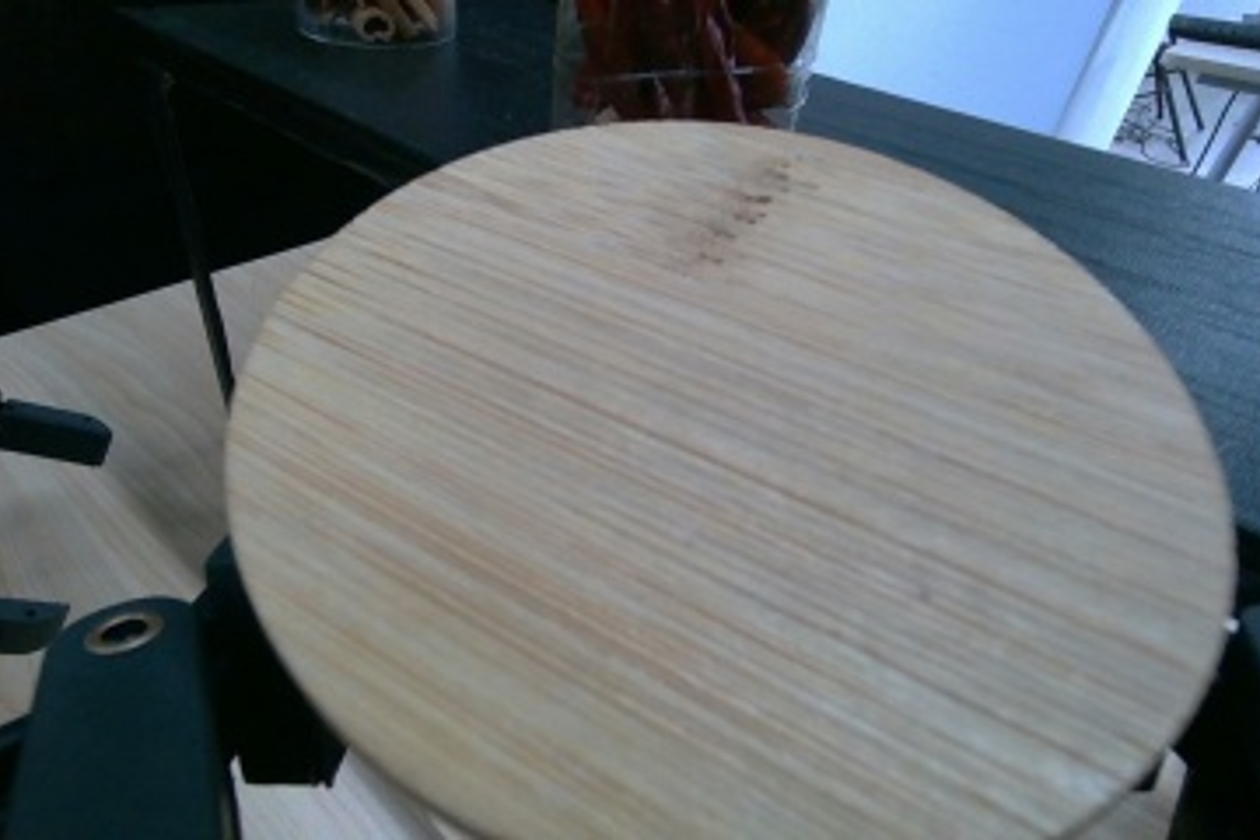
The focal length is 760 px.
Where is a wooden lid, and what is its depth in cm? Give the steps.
Position in the image: (729, 516)
Edges: (229, 481), (1219, 481)
Size in pixels = 1219 − 229 = 990 px
Real size ≈ 8.8 cm
Depth = focal length × real size ÷ size in pixels = 760 × 8.8 ÷ 990 = 6.8 cm
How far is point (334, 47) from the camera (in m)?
0.291
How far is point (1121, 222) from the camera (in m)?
0.209
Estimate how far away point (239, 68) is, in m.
0.258
